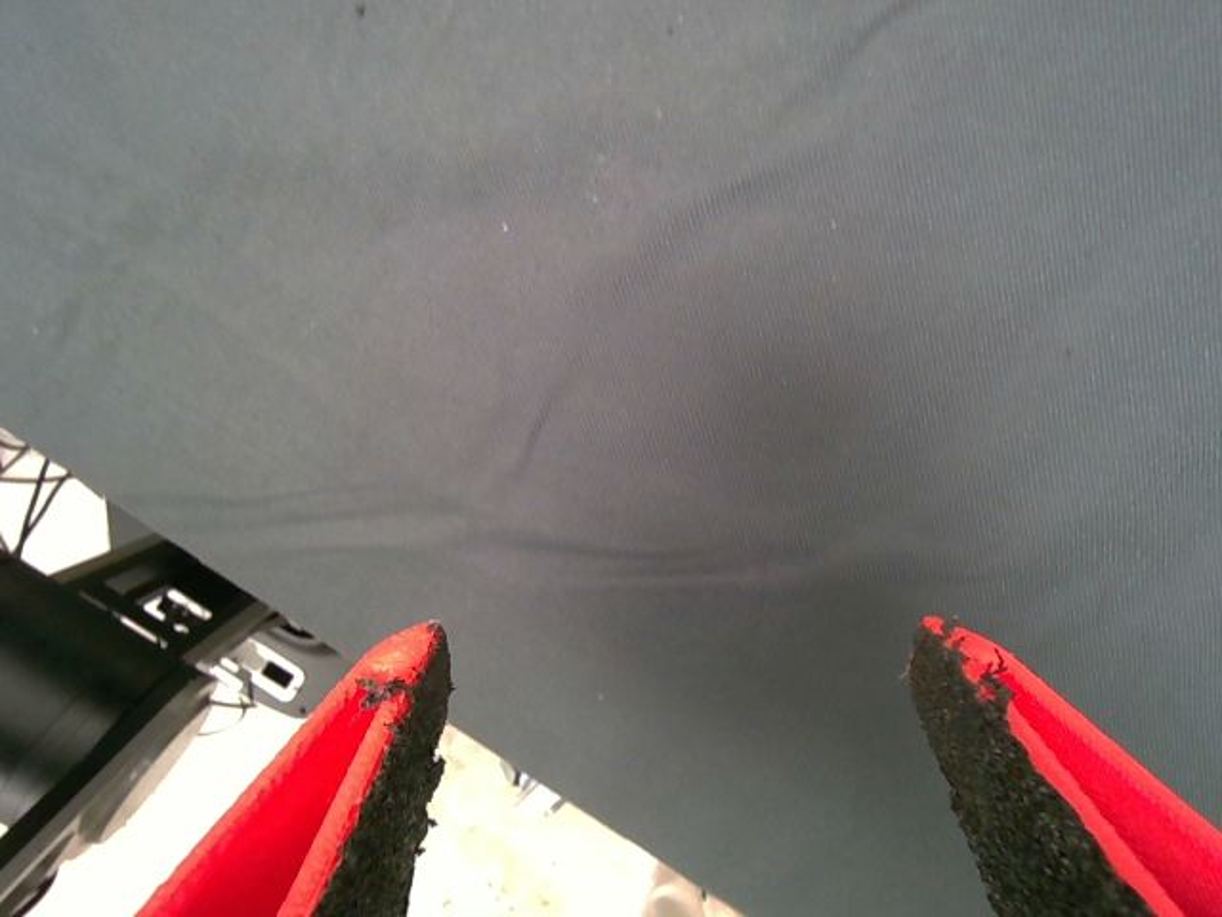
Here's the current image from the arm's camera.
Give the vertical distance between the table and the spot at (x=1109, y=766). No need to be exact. 12 centimeters
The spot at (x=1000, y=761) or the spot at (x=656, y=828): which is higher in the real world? The spot at (x=1000, y=761)
